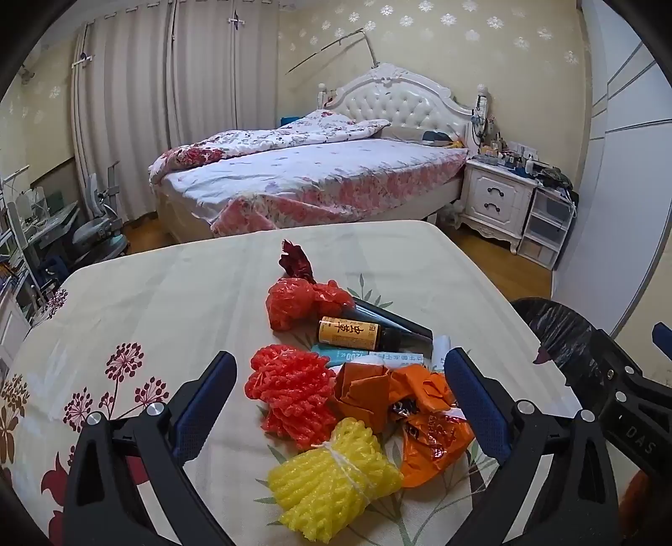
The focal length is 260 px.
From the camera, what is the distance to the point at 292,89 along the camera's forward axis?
262.8cm

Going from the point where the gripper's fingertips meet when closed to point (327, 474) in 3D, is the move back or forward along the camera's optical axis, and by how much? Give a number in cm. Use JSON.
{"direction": "back", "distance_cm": 2.9}

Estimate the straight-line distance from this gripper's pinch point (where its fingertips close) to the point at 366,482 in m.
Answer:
0.072

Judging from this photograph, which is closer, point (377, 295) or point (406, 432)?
point (406, 432)

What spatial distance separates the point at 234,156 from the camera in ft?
3.818

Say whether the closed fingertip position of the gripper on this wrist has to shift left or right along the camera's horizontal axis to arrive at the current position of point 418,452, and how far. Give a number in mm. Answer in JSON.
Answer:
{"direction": "right", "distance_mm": 50}

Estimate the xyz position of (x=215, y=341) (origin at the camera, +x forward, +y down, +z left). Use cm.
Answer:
(22.5, 5.7, 12.1)

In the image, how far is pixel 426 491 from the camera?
0.391 ft

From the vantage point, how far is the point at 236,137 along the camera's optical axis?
159.3cm

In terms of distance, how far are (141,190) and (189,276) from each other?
2640 millimetres

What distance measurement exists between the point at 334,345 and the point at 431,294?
0.422 ft

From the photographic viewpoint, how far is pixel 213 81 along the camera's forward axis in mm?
1896

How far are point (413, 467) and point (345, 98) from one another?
9.748ft

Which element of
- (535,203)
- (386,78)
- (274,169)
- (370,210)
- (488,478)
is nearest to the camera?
(488,478)

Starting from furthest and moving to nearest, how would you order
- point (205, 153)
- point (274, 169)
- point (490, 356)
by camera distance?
point (205, 153), point (274, 169), point (490, 356)

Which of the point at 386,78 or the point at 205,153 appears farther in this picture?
the point at 386,78

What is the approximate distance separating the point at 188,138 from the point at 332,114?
1541 millimetres

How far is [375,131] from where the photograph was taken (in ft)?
5.926

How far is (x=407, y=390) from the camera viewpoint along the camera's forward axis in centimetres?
15.4

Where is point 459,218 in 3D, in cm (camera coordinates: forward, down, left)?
(171.6, -47.3, -88.1)

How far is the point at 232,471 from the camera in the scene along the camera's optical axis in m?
0.129

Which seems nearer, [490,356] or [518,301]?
[490,356]

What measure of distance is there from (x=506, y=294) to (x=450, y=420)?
1.410 metres

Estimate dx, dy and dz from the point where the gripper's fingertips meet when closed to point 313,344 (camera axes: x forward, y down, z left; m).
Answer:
(0.096, 0.021, 0.023)

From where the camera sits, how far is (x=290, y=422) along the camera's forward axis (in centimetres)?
13.5

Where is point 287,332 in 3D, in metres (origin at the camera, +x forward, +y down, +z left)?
(0.238, 0.047, 0.049)

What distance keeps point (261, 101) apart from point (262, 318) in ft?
10.686
